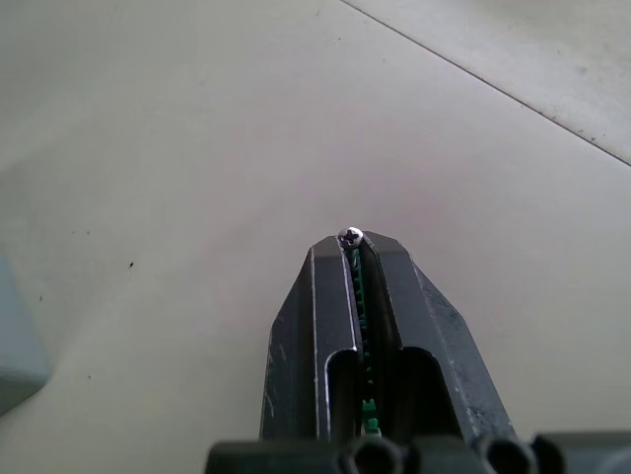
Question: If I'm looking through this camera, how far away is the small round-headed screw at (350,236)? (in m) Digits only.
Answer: 0.103

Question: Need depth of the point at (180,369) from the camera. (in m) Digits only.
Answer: 0.103

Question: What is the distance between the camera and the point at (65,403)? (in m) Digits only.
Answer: 0.104

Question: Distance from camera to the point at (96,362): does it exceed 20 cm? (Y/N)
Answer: N.

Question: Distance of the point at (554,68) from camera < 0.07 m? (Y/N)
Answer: N.

